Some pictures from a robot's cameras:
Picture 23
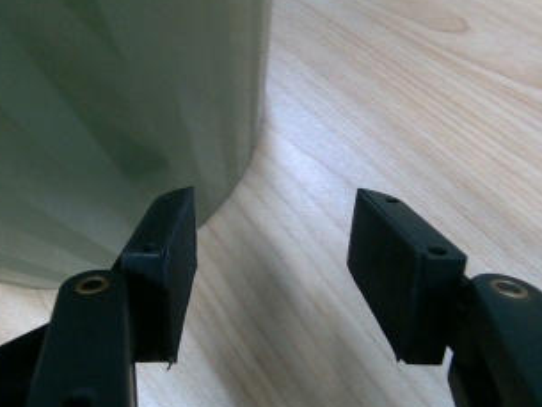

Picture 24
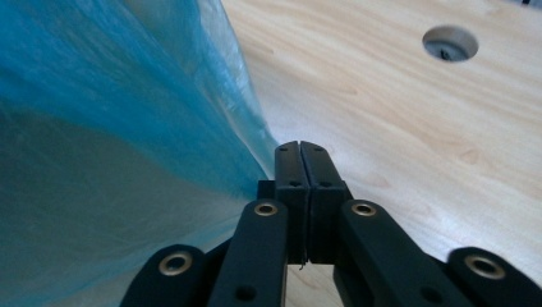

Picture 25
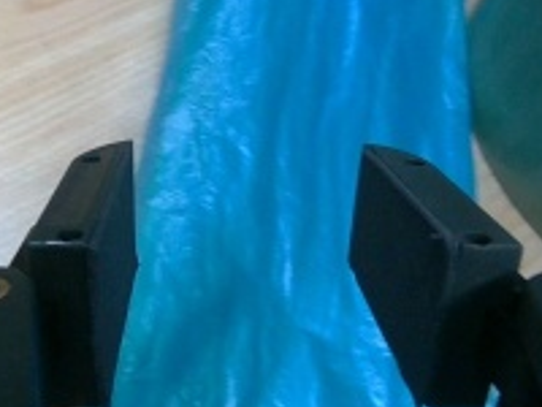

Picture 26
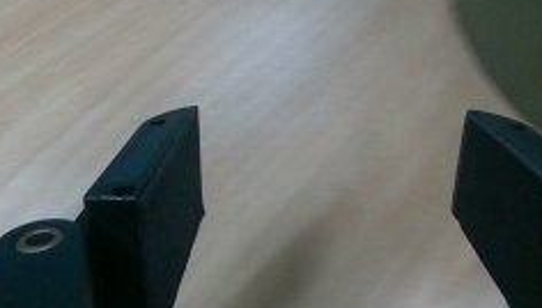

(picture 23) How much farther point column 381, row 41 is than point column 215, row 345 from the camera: 2 in.
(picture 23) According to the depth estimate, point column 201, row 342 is 5 in from the camera.
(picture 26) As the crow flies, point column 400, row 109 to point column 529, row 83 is 2 in.
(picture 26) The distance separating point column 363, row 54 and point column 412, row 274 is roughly 3 in.
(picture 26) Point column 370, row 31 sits 8 in from the camera.
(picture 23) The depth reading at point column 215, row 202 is 6 in.
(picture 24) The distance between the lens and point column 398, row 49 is 11 in.
